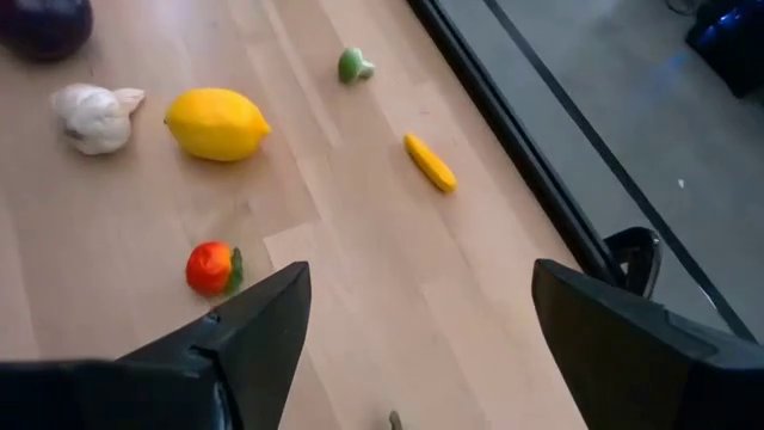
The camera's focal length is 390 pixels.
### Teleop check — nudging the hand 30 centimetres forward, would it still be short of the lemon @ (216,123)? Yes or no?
no

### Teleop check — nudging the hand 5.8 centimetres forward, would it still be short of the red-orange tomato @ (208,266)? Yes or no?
yes

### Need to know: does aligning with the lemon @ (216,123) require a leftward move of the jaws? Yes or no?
yes

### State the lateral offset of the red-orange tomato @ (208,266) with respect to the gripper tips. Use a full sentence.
To line the gripper up with the red-orange tomato @ (208,266), it needs to move 4.6 inches left.

